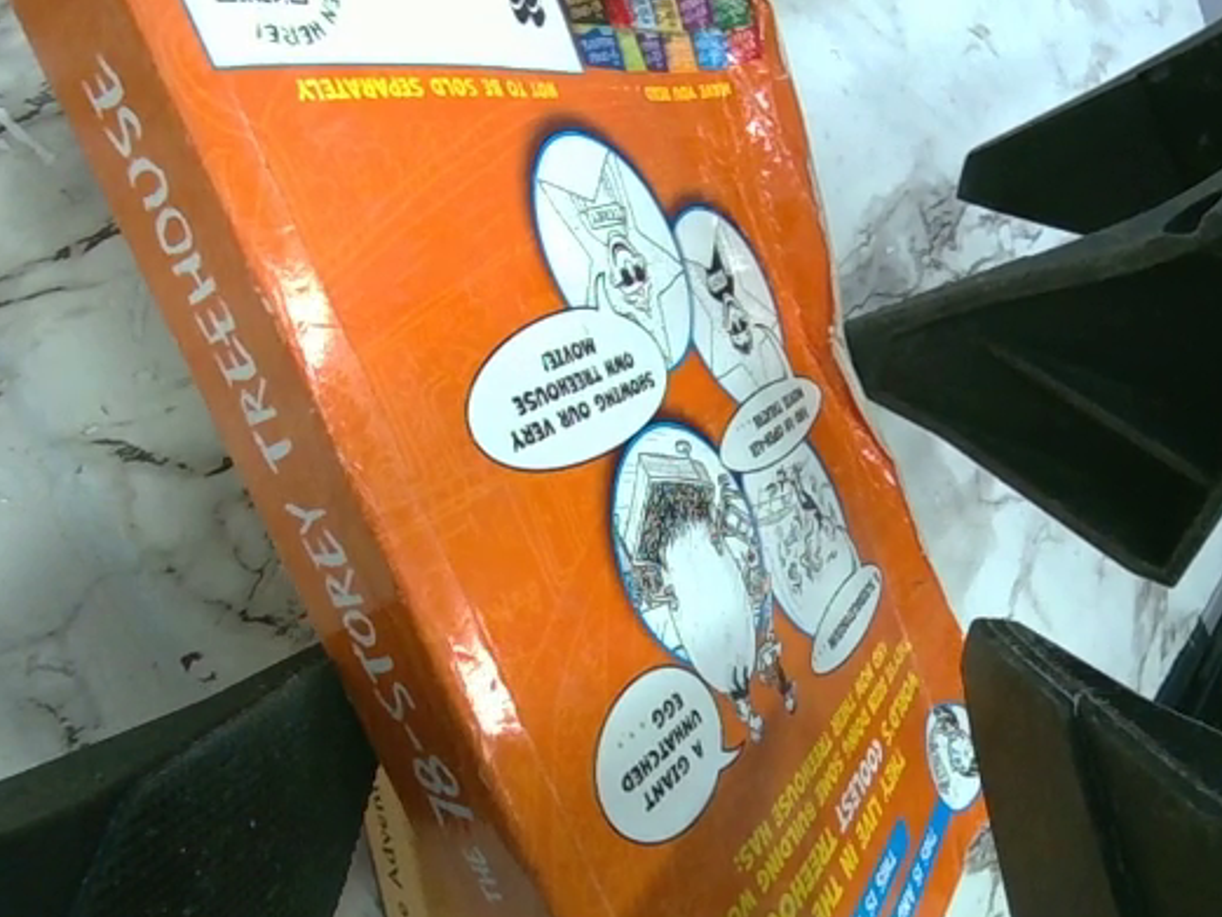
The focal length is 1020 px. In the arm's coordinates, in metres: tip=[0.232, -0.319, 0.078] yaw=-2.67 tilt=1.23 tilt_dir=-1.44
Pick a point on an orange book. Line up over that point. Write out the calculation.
Orange book: at (472, 221)
Going straight down, the gripper lands at: (677, 641)
Gap right in the image ≈ -0.040 m
Gap up in the image ≈ 0.052 m
Image right, in the arm's axes = (cos(yaw), sin(yaw)) = (cos(-2.67), sin(-2.67)) = (-0.891, -0.454)
Image up, in the arm's axes = (-sin(yaw), cos(yaw)) = (0.454, -0.891)
Move = gap right * image right + gap up * image up = -0.040 * (-0.891, -0.454) + 0.052 * (0.454, -0.891) = (0.059, -0.028) m
Goal = tip + move = (0.232, -0.319) + (0.059, -0.028) = (0.291, -0.347) m
Length of the move = sqrt(0.059^2 + (-0.028)^2) = 0.065 m
Already lined up (within 0.02 m)? 0.065 >= 0.02, so no
